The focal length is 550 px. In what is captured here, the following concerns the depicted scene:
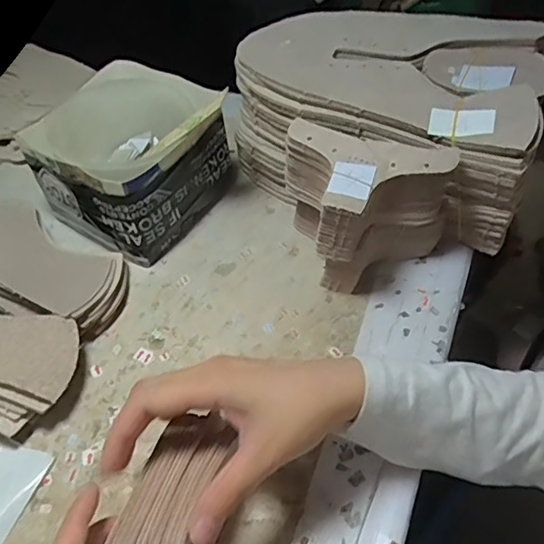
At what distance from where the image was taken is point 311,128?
415 mm

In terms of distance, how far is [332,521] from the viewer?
13.23 inches

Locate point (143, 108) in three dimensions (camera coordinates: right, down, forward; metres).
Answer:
(-0.124, -0.158, 0.531)

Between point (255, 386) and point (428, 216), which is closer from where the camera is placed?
point (255, 386)

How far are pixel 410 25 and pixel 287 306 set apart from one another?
28.5 centimetres

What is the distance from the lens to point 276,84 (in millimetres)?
452

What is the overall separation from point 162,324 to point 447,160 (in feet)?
0.82

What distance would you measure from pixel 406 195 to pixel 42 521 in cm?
33.0

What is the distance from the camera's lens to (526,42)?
452 mm

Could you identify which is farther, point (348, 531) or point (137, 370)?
point (137, 370)

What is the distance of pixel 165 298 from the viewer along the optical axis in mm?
462

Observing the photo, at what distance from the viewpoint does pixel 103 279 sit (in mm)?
439

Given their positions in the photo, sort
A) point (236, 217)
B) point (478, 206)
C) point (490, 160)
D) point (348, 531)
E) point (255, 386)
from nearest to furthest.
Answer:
1. point (255, 386)
2. point (348, 531)
3. point (490, 160)
4. point (478, 206)
5. point (236, 217)

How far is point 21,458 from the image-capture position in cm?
38.0

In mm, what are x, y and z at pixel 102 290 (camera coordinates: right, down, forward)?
(-134, 14, 433)

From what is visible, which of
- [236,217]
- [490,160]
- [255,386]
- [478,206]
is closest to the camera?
[255,386]

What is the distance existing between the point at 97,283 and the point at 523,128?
336mm

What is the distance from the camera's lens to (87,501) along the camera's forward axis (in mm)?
282

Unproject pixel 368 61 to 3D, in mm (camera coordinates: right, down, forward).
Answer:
(81, -177, 463)

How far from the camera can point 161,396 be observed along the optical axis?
0.29 m

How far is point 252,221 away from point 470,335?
1.059 ft

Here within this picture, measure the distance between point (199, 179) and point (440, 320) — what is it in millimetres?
237

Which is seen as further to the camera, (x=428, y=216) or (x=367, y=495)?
(x=428, y=216)
